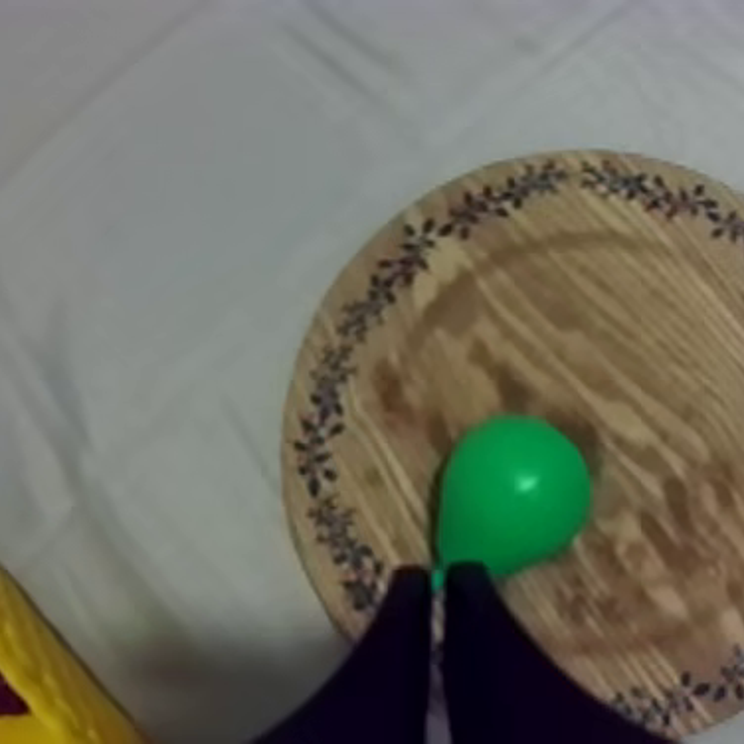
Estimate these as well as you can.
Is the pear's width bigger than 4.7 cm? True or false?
true

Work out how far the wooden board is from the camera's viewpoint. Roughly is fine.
around 41 cm

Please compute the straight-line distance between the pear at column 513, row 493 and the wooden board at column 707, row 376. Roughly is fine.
around 14 cm

